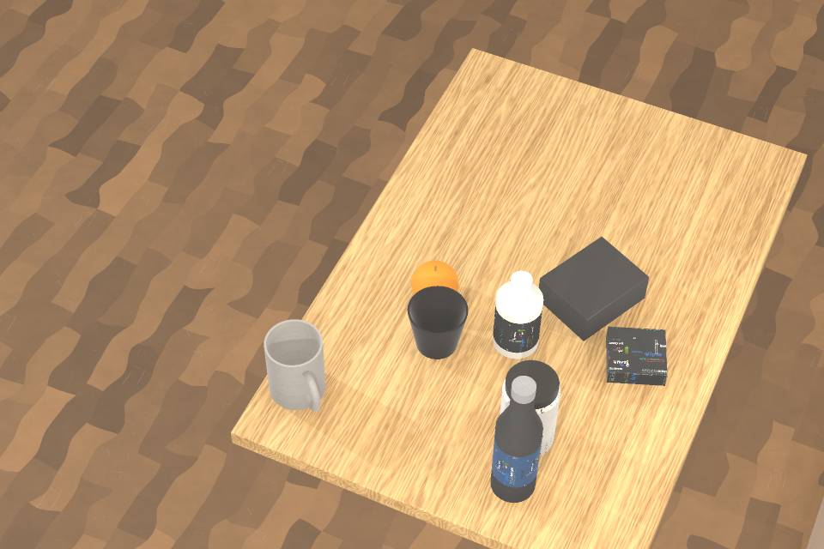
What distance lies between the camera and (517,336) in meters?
2.092

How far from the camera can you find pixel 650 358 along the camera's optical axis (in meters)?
2.104

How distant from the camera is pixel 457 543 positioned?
8.676 feet

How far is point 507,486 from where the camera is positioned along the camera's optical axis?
1962 mm

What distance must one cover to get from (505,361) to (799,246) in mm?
1153

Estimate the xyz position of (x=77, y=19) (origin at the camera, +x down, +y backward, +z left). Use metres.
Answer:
(-0.587, -3.470, 0.768)

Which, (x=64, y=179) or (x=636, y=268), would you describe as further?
(x=64, y=179)

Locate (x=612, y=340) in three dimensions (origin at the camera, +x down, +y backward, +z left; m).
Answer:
(0.093, -2.122, -0.282)

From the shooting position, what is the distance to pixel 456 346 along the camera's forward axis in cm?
213.3

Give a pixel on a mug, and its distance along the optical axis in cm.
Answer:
(294,351), 209.9 cm

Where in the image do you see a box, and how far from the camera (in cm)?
(593, 288), 214.8 cm

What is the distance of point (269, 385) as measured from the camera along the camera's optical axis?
6.826ft

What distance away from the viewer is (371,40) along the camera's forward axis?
3.432m

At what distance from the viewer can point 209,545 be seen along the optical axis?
2639 mm

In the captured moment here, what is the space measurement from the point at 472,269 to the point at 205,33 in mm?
1438

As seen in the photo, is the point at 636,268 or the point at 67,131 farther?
the point at 67,131

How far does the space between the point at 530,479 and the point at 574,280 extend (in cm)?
33.5

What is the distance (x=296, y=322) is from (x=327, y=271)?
0.973m

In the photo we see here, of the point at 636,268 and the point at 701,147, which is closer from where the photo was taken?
the point at 636,268
